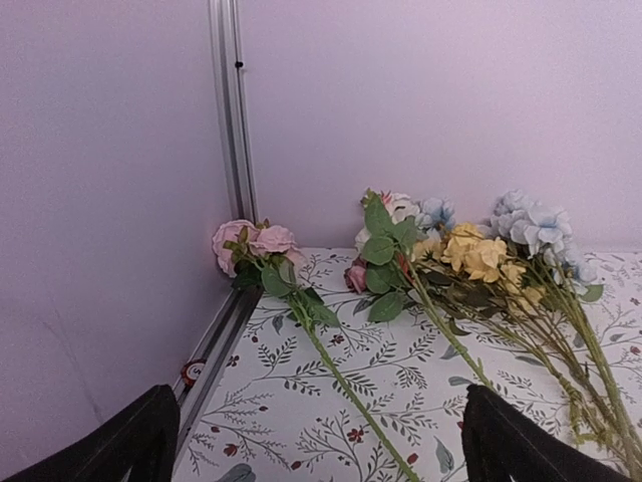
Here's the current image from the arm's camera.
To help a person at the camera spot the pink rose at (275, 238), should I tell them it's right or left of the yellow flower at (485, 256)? left
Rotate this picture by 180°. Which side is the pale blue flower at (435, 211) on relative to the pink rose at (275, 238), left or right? left
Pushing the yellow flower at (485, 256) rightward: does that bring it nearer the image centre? no
